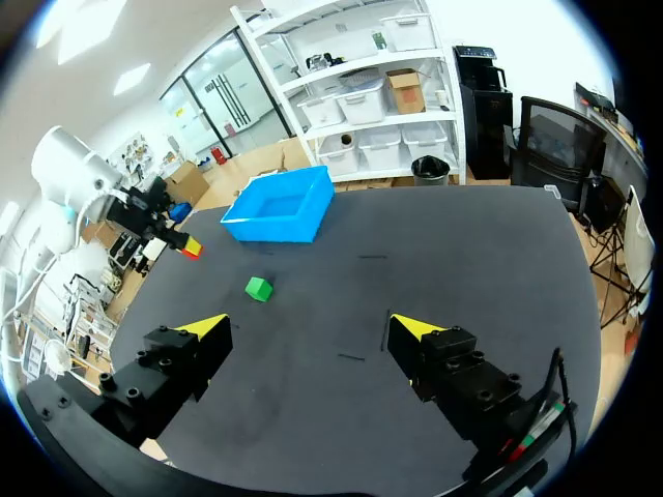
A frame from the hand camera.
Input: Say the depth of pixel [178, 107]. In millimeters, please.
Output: About 3206 millimeters
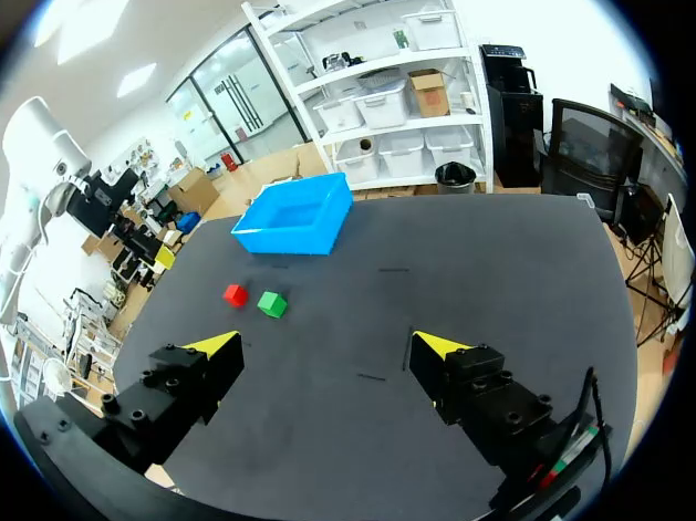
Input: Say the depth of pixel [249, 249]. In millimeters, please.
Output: About 498 millimeters
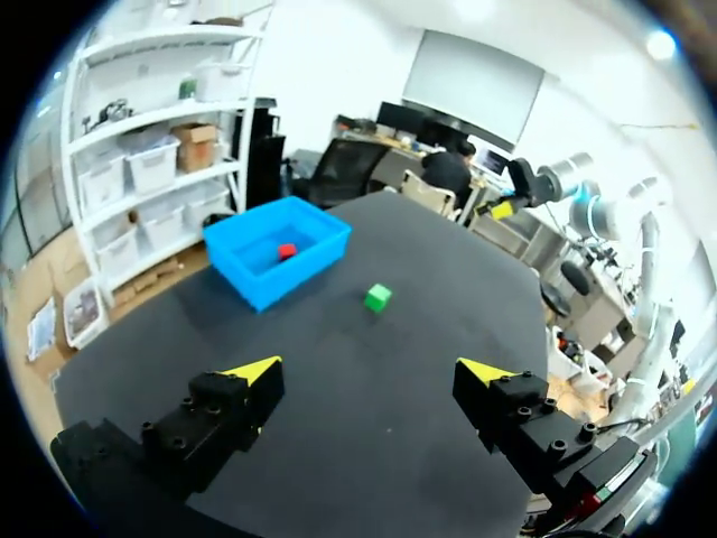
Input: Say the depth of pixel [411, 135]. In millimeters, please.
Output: About 2750 millimeters
